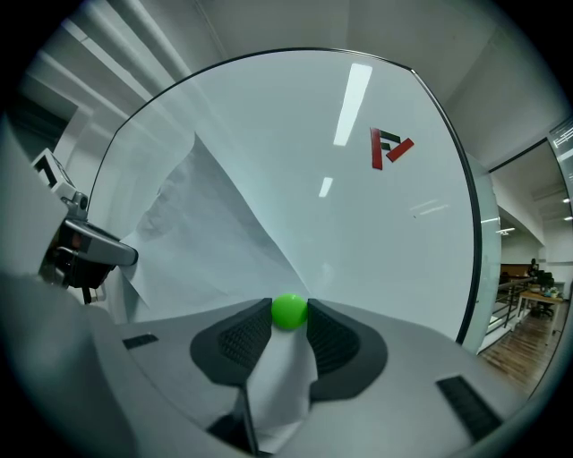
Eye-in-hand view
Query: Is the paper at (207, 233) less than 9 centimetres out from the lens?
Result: No.
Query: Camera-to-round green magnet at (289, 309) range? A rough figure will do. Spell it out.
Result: Ten centimetres.
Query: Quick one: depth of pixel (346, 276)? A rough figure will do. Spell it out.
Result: Ten centimetres.
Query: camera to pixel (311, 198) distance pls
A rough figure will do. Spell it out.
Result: Eleven centimetres.
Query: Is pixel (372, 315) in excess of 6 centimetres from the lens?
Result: Yes.
